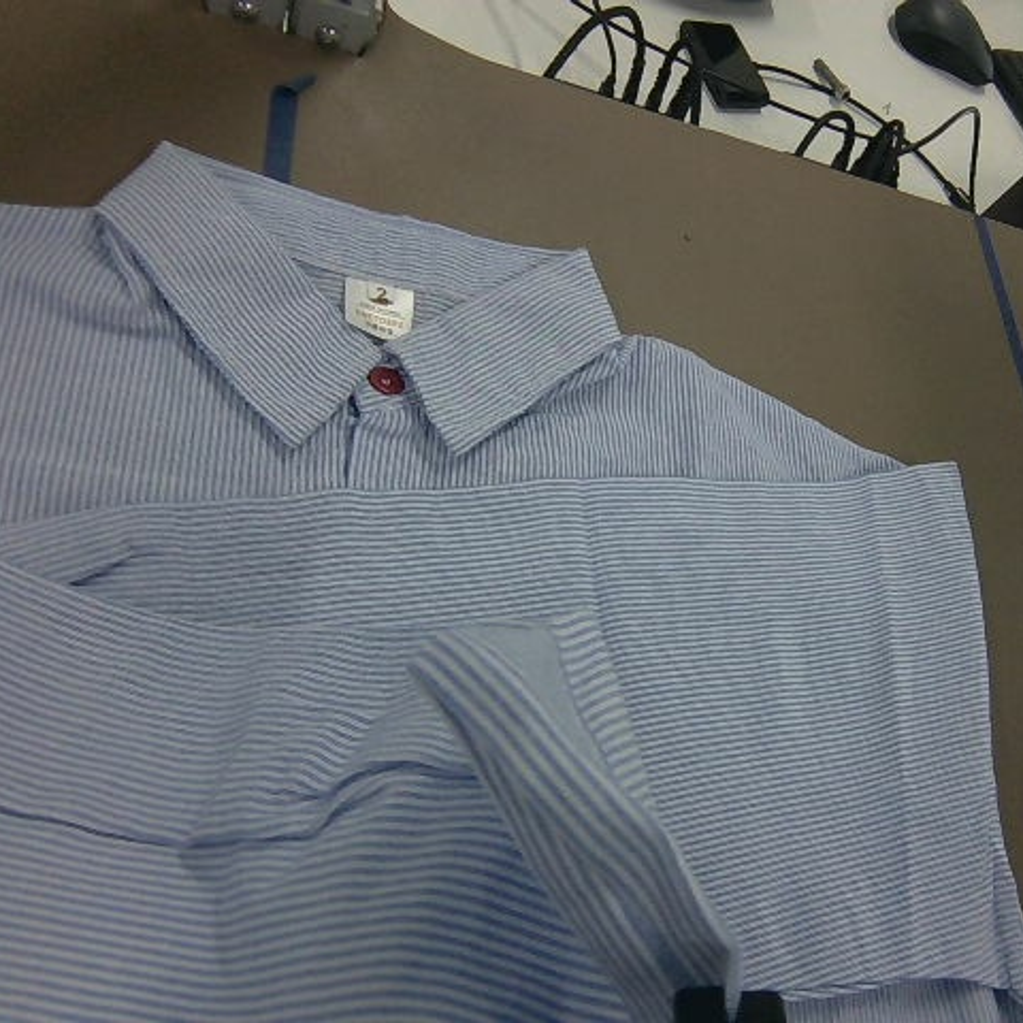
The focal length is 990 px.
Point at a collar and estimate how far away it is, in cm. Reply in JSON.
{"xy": [514, 318], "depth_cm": 39.5}
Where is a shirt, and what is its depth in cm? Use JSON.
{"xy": [783, 702], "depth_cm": 38.1}
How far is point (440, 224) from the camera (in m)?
0.406
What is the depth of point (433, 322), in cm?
38.2
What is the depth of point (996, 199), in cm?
82.7
